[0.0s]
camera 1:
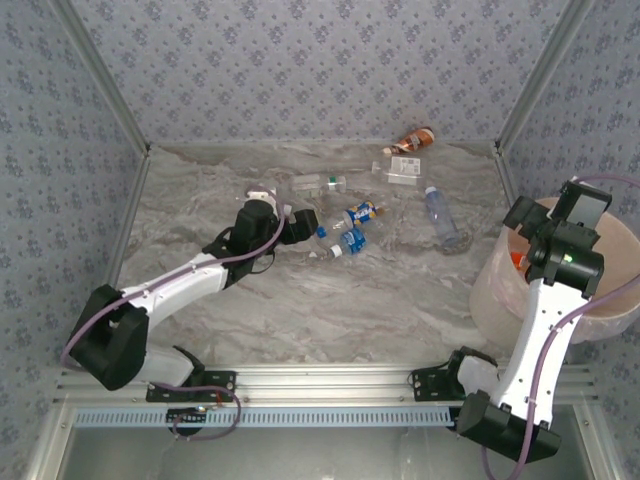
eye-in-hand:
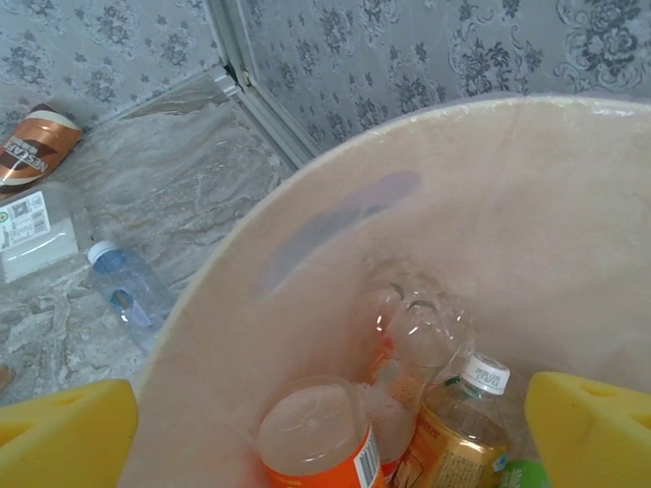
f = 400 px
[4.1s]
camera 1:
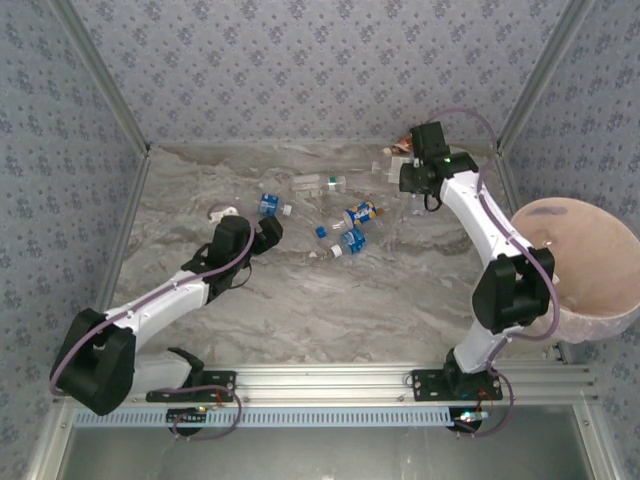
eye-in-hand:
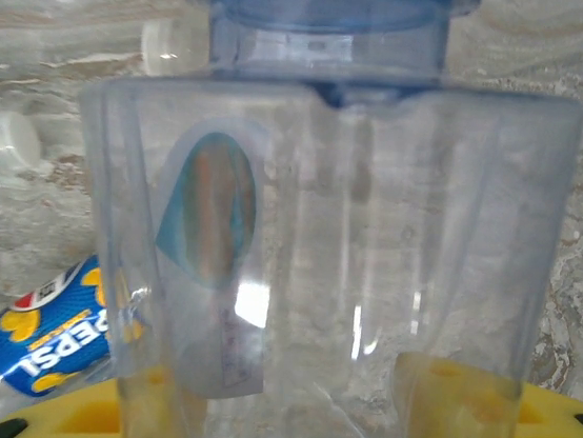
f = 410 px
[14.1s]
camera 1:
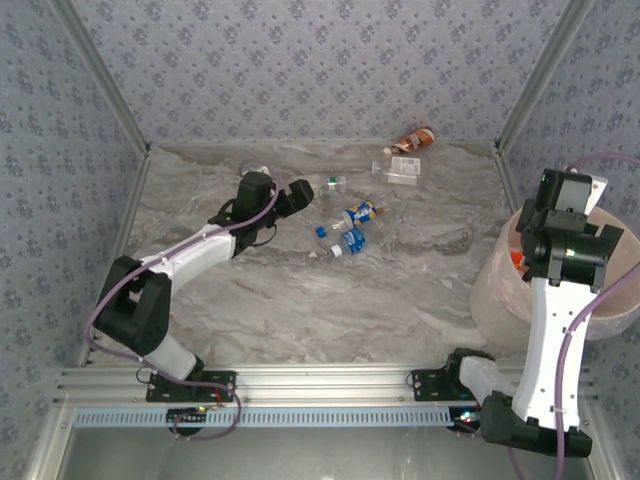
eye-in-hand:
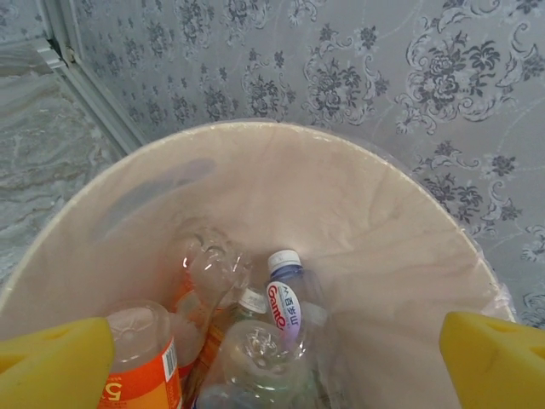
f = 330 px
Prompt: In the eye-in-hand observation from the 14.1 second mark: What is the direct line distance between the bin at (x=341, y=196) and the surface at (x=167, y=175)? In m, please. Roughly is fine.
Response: 0.13

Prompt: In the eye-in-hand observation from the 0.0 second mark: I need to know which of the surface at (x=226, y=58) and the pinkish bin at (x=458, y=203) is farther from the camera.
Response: surface at (x=226, y=58)

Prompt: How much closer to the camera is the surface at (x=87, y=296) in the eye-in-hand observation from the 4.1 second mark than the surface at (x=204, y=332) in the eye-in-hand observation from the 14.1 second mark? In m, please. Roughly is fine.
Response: 0.09

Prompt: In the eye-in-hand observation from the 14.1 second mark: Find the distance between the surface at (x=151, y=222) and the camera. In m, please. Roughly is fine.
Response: 0.23

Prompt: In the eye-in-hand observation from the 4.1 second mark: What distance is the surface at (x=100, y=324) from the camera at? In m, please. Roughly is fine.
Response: 0.23

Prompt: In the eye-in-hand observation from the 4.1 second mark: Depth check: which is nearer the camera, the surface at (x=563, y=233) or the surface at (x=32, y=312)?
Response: surface at (x=32, y=312)

